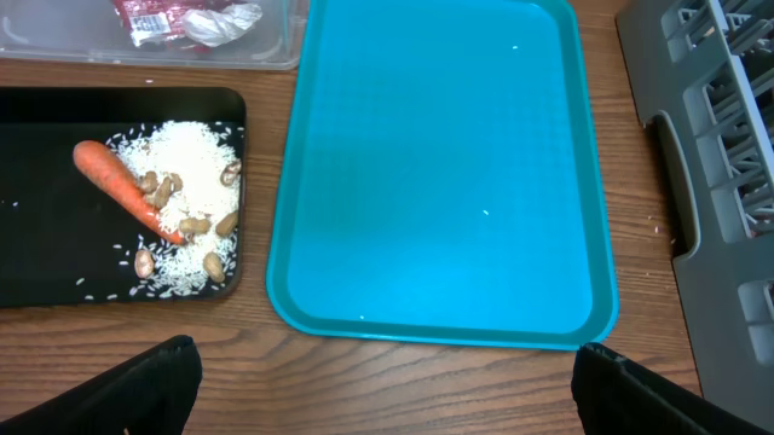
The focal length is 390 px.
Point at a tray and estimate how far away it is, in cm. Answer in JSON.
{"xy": [442, 237], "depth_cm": 35.8}
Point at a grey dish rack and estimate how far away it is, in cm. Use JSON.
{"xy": [694, 41], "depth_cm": 37.4}
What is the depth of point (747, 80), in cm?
33.5
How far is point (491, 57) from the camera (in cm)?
43.6
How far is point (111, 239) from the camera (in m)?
0.329
